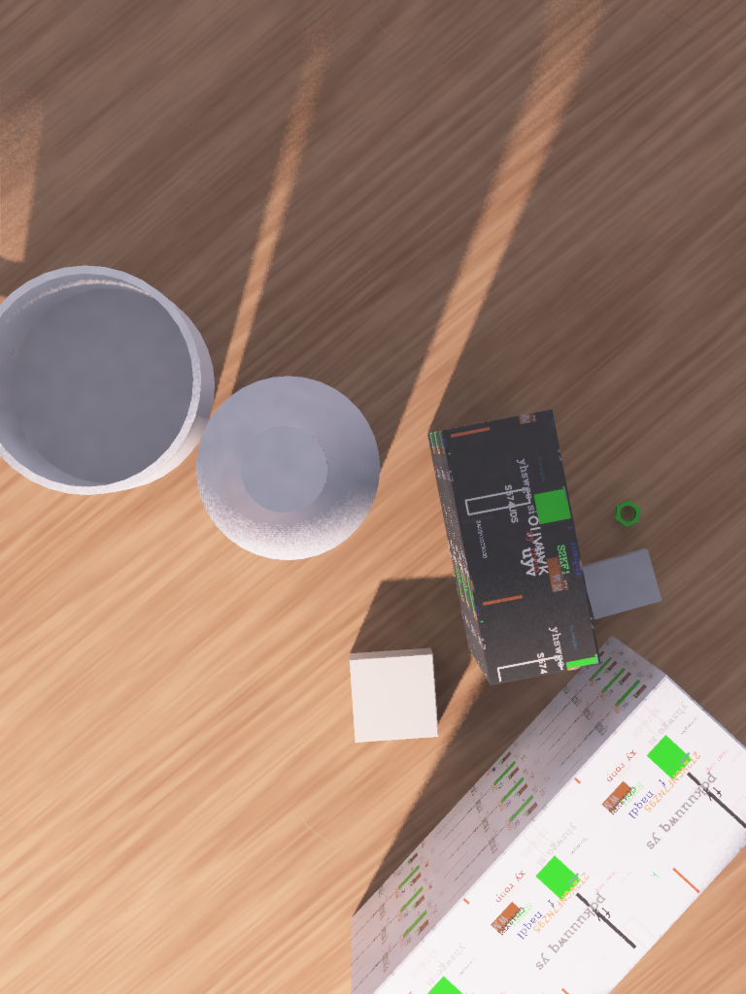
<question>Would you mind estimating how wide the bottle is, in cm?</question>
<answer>6.7</answer>
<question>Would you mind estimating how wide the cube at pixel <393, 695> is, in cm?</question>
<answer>3.3</answer>
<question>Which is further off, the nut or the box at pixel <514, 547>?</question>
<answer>nut</answer>
